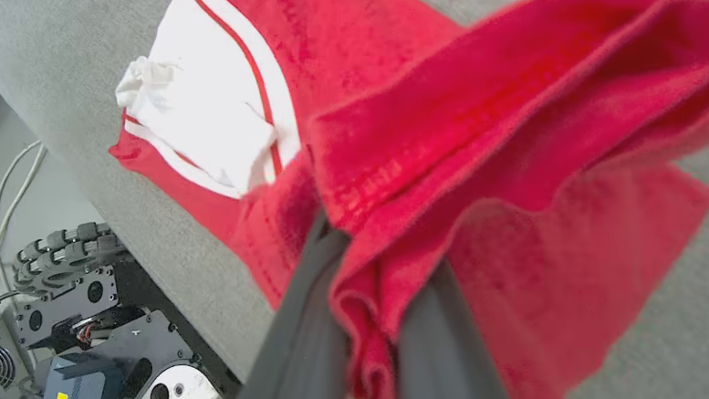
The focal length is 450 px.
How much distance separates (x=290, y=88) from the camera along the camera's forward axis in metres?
0.219

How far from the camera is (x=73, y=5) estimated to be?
316 millimetres

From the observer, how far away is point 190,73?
241 millimetres

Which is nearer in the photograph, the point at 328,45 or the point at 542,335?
the point at 542,335

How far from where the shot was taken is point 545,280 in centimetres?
18.1

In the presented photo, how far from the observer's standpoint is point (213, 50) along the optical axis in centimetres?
23.6

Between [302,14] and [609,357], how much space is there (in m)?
0.205

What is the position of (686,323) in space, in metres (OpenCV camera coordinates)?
(0.119, 0.045, 0.160)

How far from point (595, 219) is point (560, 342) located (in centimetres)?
5.0

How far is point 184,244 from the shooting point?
10.21 inches

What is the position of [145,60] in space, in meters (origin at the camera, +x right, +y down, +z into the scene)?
(-0.118, -0.078, 0.246)

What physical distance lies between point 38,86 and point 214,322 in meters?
0.236

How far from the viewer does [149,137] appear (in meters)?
0.264

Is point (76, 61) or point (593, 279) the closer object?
point (593, 279)

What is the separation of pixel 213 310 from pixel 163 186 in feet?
0.254

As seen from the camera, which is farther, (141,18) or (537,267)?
(141,18)

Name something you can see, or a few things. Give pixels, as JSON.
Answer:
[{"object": "red garment", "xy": [478, 95]}]

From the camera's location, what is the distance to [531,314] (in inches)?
7.14
